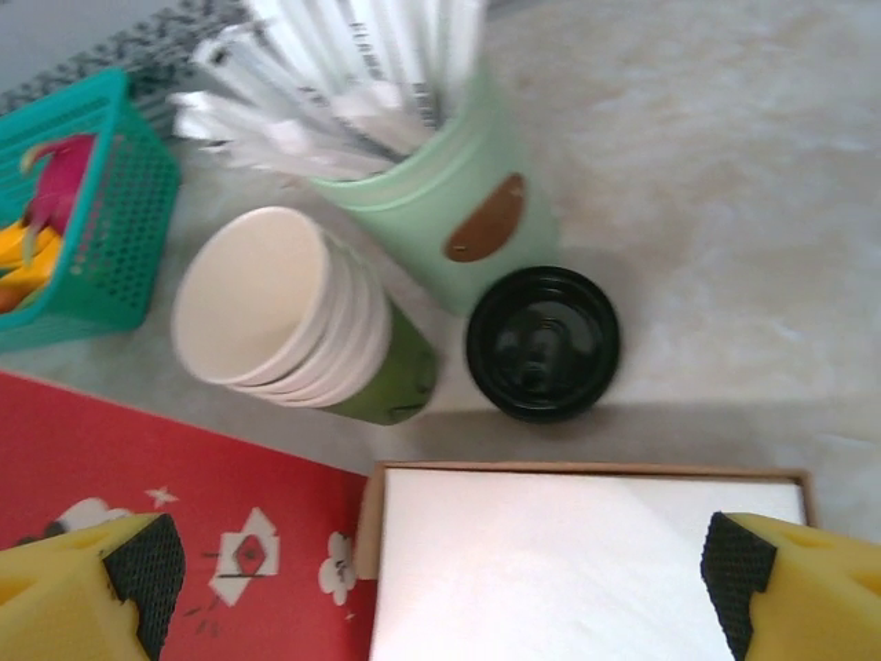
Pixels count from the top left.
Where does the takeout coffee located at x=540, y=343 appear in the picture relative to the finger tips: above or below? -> Above
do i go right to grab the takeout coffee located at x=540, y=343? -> Yes
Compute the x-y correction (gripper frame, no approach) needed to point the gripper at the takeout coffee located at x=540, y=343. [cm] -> 6.0 centimetres to the right; 7.3 centimetres down
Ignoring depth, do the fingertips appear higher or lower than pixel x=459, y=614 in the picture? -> Higher
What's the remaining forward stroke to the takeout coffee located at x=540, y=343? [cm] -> Approximately 22.2 centimetres
